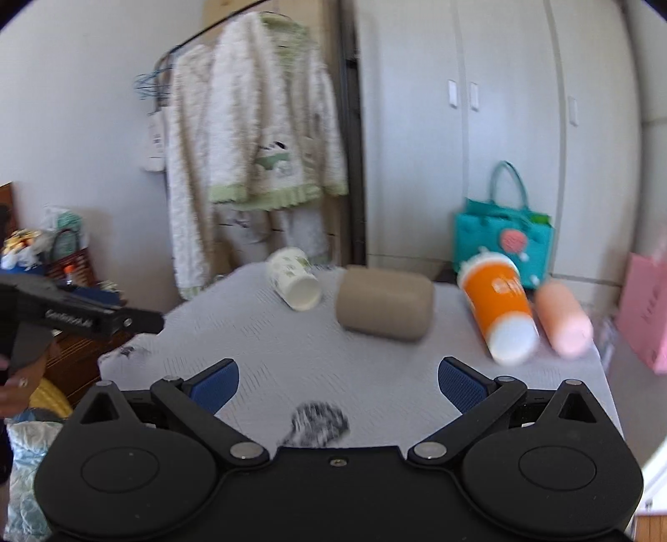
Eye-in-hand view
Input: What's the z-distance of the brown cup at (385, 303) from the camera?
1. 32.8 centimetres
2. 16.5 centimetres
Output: 1
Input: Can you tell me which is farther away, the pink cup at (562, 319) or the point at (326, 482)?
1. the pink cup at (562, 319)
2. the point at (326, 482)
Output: 1
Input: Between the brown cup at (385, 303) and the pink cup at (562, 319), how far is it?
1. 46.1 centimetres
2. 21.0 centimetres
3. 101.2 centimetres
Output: 2
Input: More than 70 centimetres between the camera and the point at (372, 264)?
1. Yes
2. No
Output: 1
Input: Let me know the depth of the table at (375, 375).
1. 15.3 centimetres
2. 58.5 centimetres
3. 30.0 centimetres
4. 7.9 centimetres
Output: 3
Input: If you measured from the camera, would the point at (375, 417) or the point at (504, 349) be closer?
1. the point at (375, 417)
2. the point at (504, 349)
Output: 1
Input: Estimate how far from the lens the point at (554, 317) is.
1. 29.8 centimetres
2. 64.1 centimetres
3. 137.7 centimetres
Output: 1
